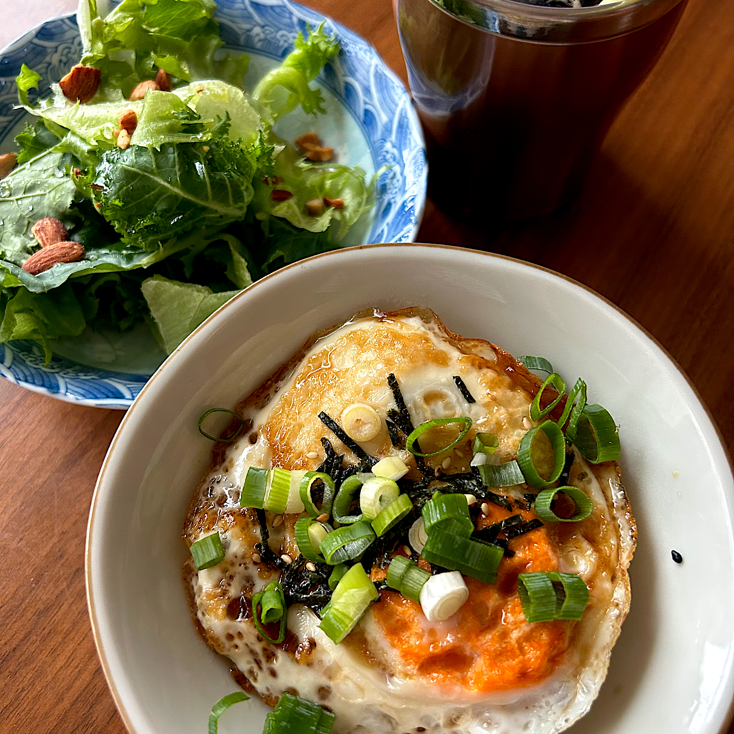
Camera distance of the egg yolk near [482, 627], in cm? 24.1 cm
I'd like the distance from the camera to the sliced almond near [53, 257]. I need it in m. 0.345 m
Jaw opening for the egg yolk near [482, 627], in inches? 1.6 in
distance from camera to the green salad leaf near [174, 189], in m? 0.340 m
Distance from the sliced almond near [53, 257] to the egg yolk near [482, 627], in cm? 19.8 cm
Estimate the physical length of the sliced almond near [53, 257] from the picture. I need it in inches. 0.9 in
